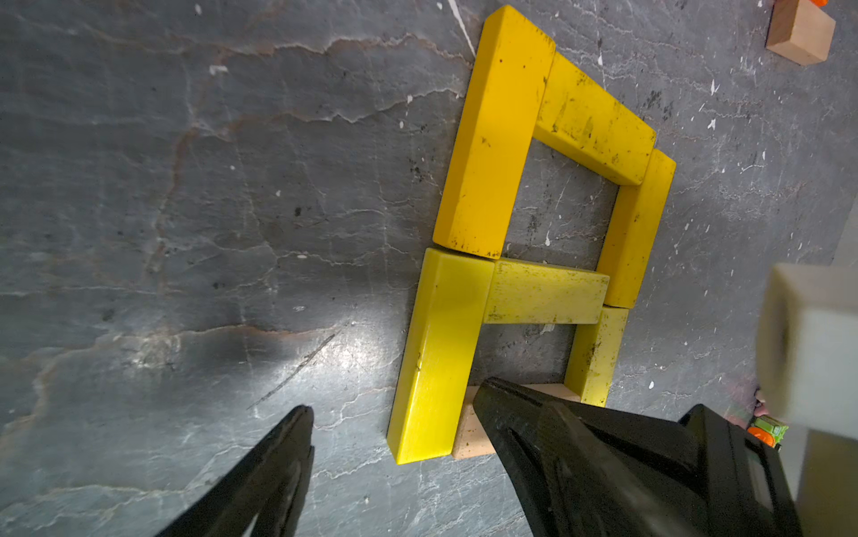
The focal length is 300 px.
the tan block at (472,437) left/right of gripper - right
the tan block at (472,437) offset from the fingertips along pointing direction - 33 mm
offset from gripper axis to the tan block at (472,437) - right 23 mm; down 55 mm
